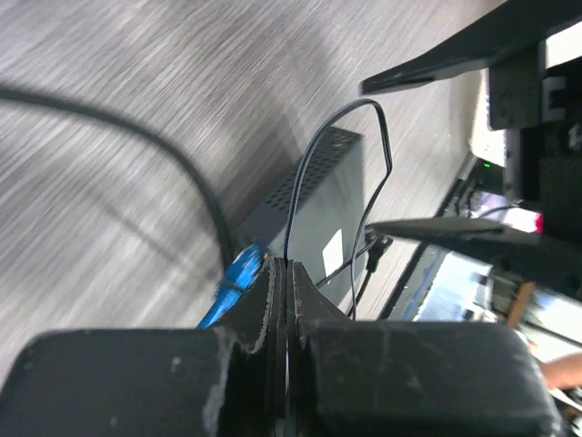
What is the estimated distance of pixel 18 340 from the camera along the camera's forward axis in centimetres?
15.4

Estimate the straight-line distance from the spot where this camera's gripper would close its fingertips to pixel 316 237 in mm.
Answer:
87

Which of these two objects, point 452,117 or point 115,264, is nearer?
point 115,264

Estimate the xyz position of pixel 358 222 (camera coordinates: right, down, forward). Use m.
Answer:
(0.052, 0.002, 0.276)

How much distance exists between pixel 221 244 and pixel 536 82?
19.4cm

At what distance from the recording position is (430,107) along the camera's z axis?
1.371 ft

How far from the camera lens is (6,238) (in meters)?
0.140

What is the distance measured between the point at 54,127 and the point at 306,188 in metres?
0.127

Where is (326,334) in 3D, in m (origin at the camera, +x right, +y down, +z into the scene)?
(0.003, 0.011, 0.034)

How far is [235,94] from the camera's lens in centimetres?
20.3

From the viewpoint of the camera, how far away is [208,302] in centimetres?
23.5

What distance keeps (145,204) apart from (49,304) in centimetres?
6.2

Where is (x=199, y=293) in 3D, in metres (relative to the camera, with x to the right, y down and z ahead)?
(-0.059, 0.046, 0.227)

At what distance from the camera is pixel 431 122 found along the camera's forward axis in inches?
17.06

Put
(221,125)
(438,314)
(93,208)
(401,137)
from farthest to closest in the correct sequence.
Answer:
(438,314) → (401,137) → (221,125) → (93,208)

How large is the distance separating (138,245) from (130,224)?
0.042ft

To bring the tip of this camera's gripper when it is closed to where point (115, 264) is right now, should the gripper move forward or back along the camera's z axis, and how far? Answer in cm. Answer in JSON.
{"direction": "forward", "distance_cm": 2.9}

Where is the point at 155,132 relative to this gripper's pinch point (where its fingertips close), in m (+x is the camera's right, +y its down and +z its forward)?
(-0.064, -0.061, 0.025)

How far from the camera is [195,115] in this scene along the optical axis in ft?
0.617

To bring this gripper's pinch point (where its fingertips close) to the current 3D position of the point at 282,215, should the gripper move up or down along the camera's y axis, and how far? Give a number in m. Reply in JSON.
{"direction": "up", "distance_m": 0.021}

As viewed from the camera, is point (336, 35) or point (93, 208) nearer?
point (93, 208)

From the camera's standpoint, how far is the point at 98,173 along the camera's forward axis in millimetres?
160

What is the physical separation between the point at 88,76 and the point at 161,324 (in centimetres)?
13.8

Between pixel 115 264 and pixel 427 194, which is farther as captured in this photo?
pixel 427 194

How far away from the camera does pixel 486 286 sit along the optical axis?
1.006m

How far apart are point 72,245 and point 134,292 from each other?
0.044 metres

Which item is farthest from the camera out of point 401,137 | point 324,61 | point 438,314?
point 438,314
